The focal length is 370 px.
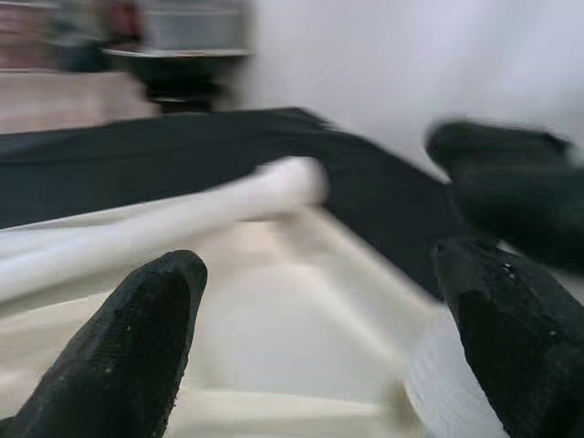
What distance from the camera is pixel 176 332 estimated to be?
7.9cm

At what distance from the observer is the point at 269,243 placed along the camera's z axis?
33.5 centimetres

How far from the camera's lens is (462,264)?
84mm

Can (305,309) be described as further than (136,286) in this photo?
Yes

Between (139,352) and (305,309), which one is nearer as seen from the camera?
(139,352)

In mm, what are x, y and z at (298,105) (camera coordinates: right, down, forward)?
(1, -249, 821)

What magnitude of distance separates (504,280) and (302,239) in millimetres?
272

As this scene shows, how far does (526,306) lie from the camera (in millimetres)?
66

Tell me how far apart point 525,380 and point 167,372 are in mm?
66

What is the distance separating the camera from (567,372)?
5.8 centimetres

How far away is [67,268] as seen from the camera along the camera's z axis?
0.888 ft

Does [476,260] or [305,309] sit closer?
[476,260]

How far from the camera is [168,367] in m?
0.074

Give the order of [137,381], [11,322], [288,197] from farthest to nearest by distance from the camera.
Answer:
[288,197] > [11,322] > [137,381]

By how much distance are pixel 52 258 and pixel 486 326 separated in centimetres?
29.1

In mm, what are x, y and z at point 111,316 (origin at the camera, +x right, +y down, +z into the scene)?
(-34, 18, 67)

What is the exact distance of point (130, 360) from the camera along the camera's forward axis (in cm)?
6.2

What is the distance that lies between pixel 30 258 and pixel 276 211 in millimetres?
194

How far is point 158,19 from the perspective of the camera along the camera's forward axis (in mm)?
915

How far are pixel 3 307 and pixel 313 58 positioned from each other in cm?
67.1

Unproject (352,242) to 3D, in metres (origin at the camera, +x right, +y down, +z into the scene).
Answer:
(0.050, 0.022, 0.346)

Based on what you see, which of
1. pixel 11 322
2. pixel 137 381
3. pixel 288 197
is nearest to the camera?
pixel 137 381

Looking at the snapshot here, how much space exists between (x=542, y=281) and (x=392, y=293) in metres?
0.225
